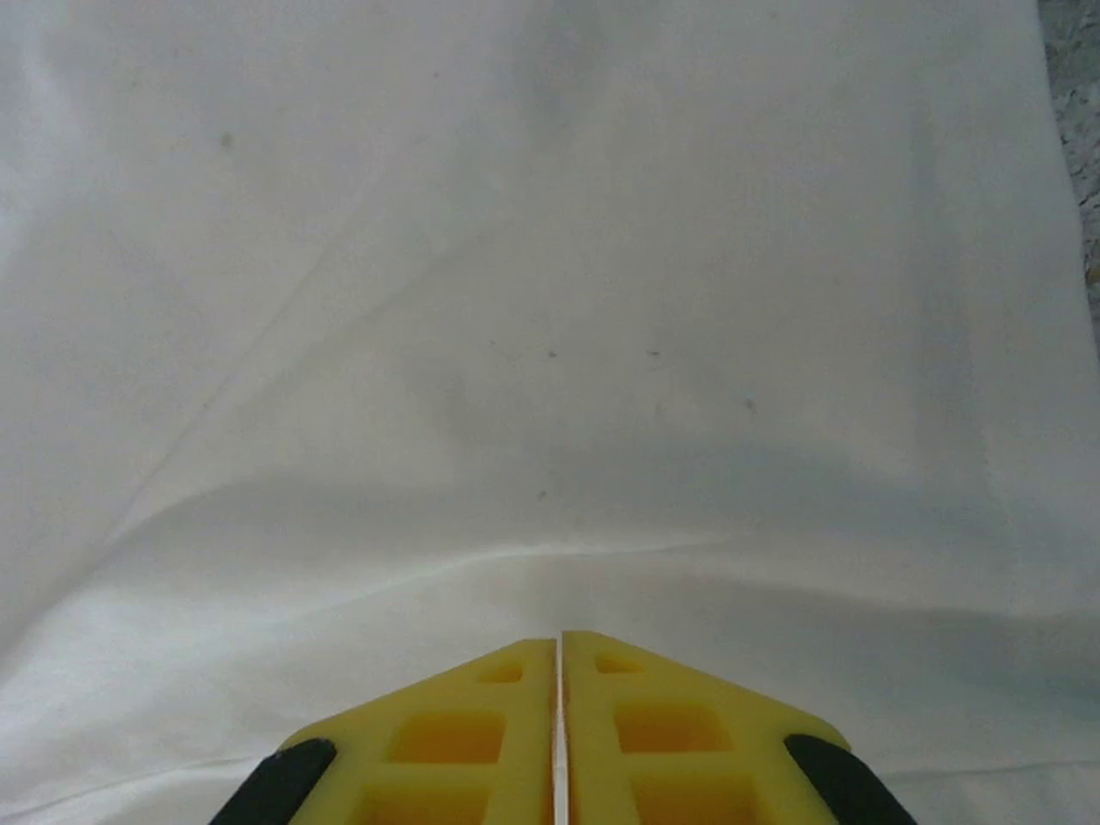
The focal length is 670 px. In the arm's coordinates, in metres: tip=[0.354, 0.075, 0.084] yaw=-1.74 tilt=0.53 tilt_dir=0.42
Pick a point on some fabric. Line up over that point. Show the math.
Fabric: pixel (440, 334)
Spot straight below the gripper: (647, 560)
Error right in the image: about -0.051 m
Error up in the image: about 0.055 m
Image right, in the arm's axes = (cos(yaw), sin(yaw)) = (cos(-1.74), sin(-1.74)) = (-0.168, -0.986)
Image up, in the arm's axes = (-sin(yaw), cos(yaw)) = (0.986, -0.168)
Move = error right * image right + error up * image up = -0.051 * (-0.168, -0.986) + 0.055 * (0.986, -0.168) = (0.063, 0.041) m
Goal = tip + move = (0.354, 0.075) + (0.063, 0.041) = (0.417, 0.116) m
Length of the move = sqrt(0.063^2 + 0.041^2) = 0.075 m
Lined up to begin with (within 0.02 m)? 0.075 >= 0.02, so no
